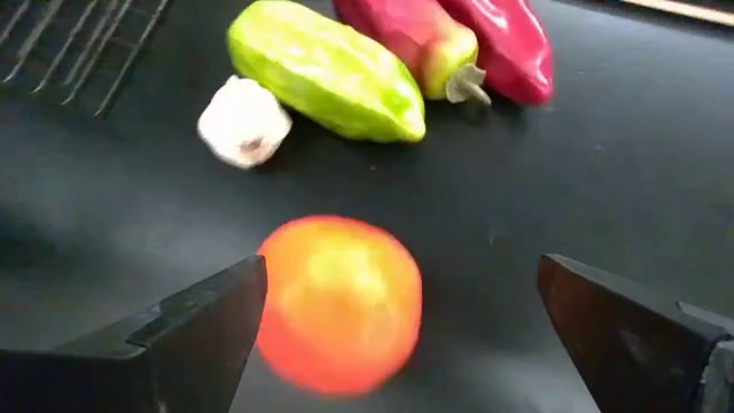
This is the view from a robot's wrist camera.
[request] Where along the depth axis is the white garlic at (x=244, y=121), counting from the camera (cm)?
[reply] 18.7 cm
[request] Is the spot at (x=9, y=208) in front of the green vegetable at (x=327, y=70), as seen from the camera?
[reply] no
[request] Can you estimate how far the green vegetable at (x=327, y=70) is from the spot at (x=657, y=217) (cm)?
[reply] 17.9 cm
